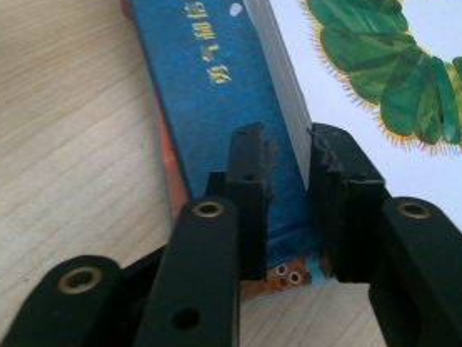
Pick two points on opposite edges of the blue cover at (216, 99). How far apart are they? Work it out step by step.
Actual size ≈ 4.1 cm
Edges: (163, 116), (270, 82)
Size in the image = √((270 − 163)² + (116 − 82)²) = 112 px
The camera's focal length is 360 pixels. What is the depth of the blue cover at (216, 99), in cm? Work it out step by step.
Depth = focal length × actual size / size in the image = 360 × 4.1 / 112 = 13.2 cm
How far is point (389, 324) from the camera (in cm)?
7.1
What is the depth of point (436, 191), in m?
0.107
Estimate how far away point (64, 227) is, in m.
0.124
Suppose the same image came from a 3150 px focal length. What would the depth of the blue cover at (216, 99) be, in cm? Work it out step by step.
Depth = focal length × actual size / size in the image = 3150 × 4.1 / 112 = 115.3 cm
